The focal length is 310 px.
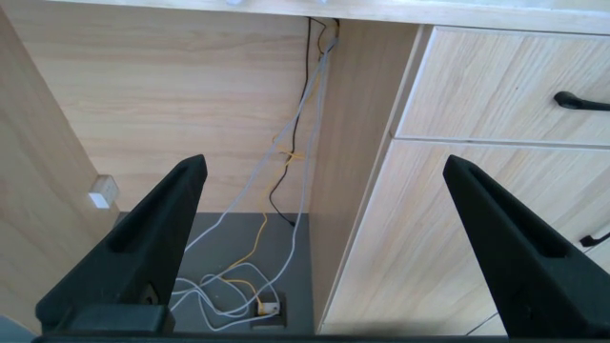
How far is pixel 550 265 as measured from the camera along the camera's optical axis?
3.12 inches

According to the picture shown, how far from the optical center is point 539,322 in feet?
0.260

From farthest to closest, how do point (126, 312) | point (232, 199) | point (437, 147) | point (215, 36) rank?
point (232, 199)
point (215, 36)
point (437, 147)
point (126, 312)

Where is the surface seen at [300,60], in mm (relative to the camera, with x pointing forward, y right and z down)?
(730, -5, -283)

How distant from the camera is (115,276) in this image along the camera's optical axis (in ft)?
0.240

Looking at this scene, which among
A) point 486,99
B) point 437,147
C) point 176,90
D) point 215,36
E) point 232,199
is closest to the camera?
point 486,99

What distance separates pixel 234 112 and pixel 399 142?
57.8cm

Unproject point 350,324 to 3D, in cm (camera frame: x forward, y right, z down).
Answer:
(74.0, 11.2, 33.5)

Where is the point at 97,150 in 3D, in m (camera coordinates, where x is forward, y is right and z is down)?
(0.919, -0.602, -0.094)

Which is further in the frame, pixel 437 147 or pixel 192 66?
pixel 192 66

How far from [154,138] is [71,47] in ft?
0.927

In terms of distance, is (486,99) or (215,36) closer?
(486,99)

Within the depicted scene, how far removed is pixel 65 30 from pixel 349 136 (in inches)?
25.91

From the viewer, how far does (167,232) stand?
94 millimetres

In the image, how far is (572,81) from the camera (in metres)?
0.318

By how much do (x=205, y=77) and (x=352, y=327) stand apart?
697mm

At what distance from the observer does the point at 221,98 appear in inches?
31.54

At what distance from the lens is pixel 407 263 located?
1.774 feet

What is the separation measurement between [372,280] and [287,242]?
0.524 metres

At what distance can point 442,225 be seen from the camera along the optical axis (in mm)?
468

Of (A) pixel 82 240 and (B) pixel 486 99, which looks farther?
(A) pixel 82 240

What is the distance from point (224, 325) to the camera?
0.918 meters

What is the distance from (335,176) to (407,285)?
249 mm
